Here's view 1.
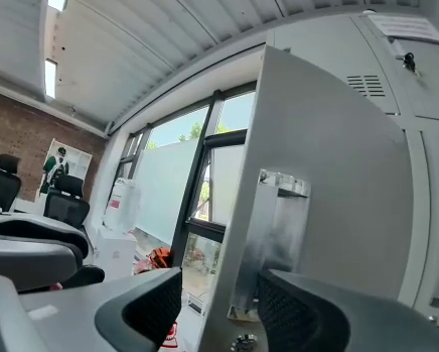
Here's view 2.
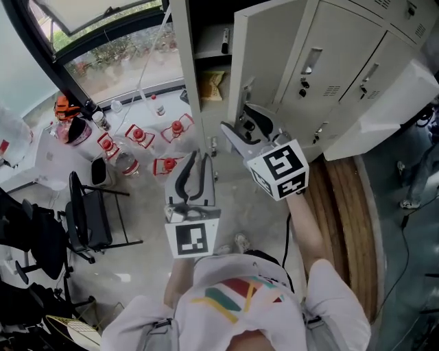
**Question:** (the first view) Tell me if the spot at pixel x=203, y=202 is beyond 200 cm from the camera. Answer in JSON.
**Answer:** {"estimate": false}

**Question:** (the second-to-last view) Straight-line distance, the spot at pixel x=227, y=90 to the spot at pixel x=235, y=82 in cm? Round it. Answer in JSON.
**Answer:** {"estimate_cm": 16}

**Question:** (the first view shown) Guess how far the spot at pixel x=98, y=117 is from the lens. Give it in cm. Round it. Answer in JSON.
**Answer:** {"estimate_cm": 331}

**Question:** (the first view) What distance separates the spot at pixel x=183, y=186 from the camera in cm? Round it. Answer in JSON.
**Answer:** {"estimate_cm": 162}

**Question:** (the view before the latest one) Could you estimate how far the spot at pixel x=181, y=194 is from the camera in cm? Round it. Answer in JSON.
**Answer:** {"estimate_cm": 160}

